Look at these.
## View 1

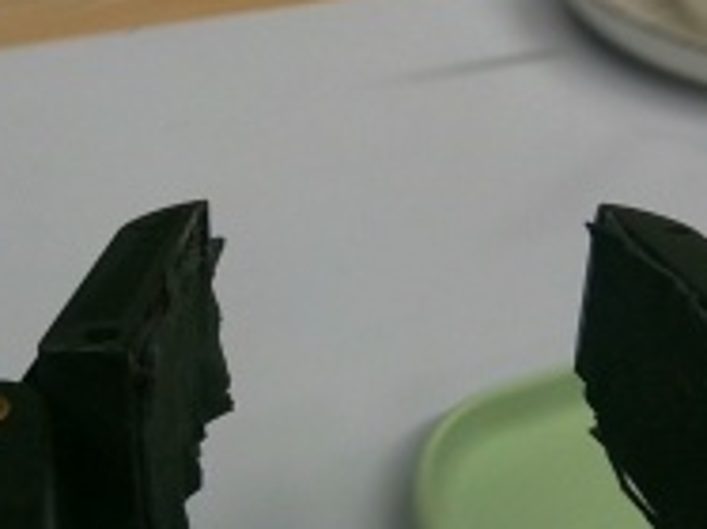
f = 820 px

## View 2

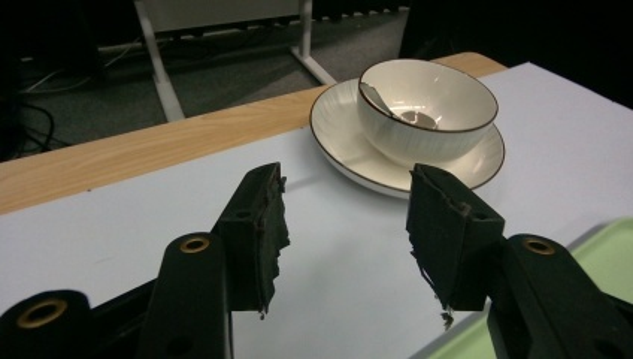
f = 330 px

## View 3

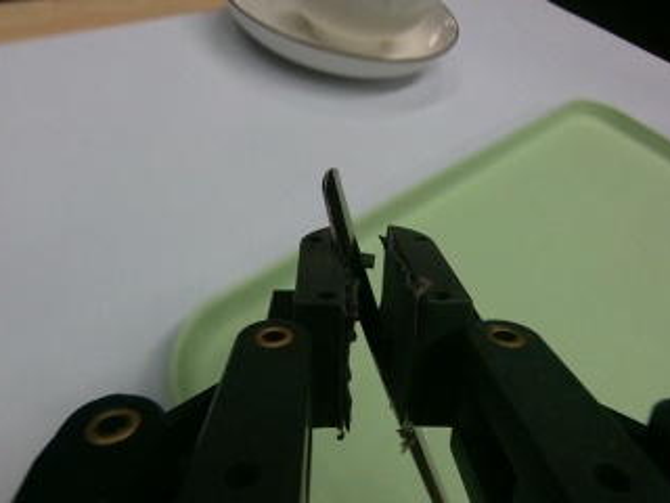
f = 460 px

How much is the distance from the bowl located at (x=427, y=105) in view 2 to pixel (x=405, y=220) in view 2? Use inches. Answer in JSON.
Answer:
{"answer_in": 4.8}
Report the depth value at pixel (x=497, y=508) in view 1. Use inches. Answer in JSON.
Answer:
{"answer_in": 8.4}
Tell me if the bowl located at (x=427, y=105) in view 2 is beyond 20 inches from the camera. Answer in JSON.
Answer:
{"answer": false}
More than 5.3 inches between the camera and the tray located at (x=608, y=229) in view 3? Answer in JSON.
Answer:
{"answer": true}
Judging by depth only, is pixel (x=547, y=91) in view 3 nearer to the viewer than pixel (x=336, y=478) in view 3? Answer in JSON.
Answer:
{"answer": false}
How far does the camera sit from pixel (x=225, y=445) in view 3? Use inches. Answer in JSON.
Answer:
{"answer_in": 2.1}
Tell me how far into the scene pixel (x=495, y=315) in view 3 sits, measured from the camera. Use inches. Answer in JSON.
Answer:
{"answer_in": 8.3}
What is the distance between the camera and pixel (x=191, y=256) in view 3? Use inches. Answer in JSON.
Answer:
{"answer_in": 7.8}
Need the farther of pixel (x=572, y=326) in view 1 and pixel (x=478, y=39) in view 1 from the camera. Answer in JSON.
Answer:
{"answer": "pixel (x=478, y=39) in view 1"}
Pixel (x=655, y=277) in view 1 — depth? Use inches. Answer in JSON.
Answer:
{"answer_in": 3.5}
